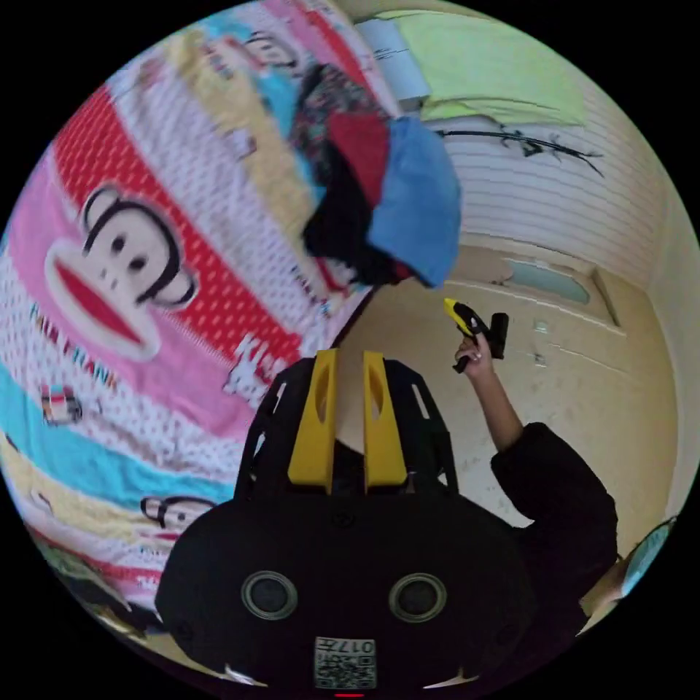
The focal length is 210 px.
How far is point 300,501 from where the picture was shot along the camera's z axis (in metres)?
0.049

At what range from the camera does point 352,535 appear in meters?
0.041

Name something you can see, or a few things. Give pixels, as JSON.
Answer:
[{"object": "bright cartoon sheet", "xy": [146, 240]}, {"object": "pale green cloth", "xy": [495, 72]}, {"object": "blue garment", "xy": [420, 204]}]

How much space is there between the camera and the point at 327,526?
4.3cm
